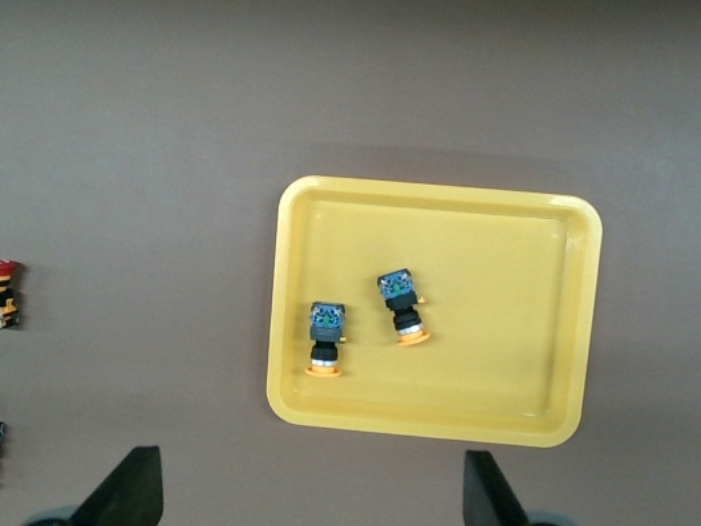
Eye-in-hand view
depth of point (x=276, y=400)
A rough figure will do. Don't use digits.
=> Twenty-two inches
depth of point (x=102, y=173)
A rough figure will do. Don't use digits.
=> Twenty-three inches
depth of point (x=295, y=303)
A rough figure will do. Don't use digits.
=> Twenty-two inches
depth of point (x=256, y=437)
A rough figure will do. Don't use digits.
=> Twenty-three inches
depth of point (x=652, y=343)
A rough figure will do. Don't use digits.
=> Twenty-two inches
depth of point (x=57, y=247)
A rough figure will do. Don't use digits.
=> Twenty-three inches
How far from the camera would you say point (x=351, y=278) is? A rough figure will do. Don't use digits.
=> Twenty-two inches
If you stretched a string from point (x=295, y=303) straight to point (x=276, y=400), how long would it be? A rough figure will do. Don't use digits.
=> Four inches
